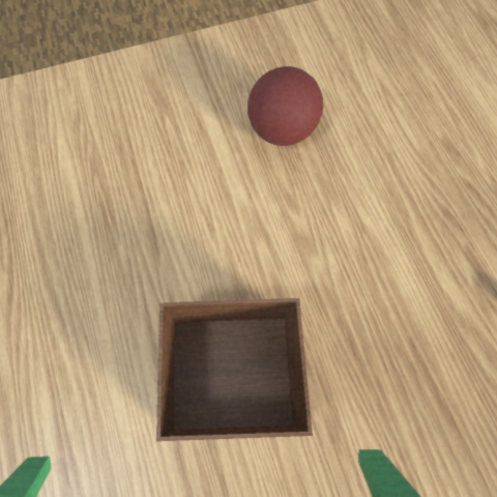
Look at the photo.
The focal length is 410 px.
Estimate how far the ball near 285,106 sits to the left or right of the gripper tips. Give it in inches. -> Right: 2.1 inches
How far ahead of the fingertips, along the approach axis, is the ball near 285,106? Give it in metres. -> About 0.240 metres
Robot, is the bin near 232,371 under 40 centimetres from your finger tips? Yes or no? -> Yes
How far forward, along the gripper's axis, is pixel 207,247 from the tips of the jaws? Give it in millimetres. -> About 234 millimetres
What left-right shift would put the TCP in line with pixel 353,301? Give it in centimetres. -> Right: 11.2 centimetres
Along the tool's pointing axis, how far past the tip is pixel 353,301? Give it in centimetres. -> About 20.8 centimetres
